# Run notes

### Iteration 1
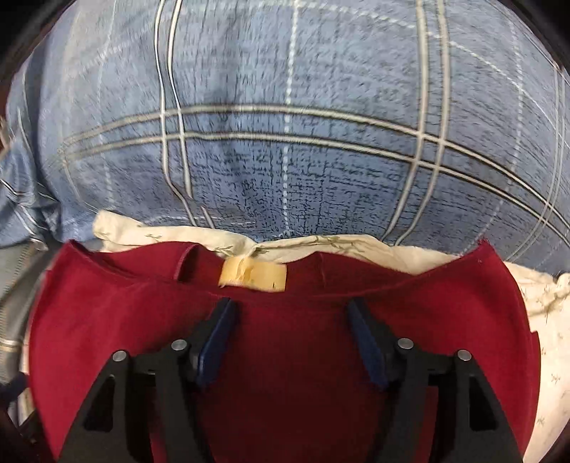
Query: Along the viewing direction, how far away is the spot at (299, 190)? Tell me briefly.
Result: Roughly 10.8 cm.
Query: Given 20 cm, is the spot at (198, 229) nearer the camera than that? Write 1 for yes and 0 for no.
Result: 1
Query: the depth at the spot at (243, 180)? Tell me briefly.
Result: Close to 10.7 cm.

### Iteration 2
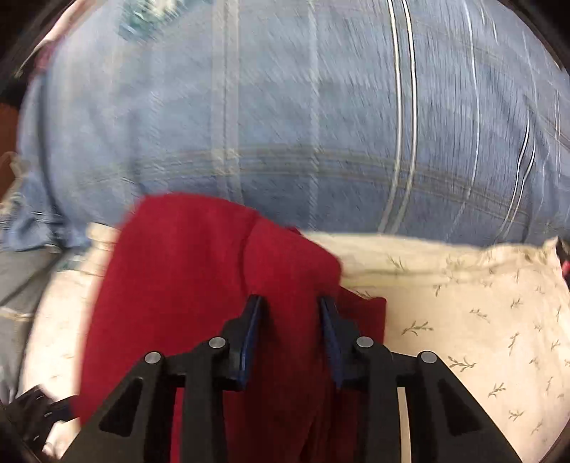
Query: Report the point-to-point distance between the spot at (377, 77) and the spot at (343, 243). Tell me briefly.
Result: I get 13.2 cm.
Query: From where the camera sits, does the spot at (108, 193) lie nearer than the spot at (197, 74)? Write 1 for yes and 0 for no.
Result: 0
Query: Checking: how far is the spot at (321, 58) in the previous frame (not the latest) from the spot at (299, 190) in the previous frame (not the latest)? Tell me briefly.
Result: Somewhere around 6.5 cm.
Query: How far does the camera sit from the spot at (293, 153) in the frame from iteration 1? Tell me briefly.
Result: The spot at (293, 153) in the frame from iteration 1 sits about 9.5 cm away.
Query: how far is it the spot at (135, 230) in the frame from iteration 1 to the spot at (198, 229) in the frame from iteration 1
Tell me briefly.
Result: Best guess: 5.0 cm.
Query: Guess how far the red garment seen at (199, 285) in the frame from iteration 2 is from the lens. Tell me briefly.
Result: Roughly 12.3 cm.
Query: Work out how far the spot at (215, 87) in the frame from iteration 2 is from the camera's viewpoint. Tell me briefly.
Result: 11.9 cm or so.
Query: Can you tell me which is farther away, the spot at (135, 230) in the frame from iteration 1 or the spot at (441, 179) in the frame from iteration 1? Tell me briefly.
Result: The spot at (135, 230) in the frame from iteration 1 sits farther back.
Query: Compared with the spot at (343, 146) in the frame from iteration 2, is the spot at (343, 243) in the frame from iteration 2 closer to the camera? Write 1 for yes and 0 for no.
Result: 0
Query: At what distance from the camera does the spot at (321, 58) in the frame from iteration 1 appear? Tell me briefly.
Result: 6.3 cm.
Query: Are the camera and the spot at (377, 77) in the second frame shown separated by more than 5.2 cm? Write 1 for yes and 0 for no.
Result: 1
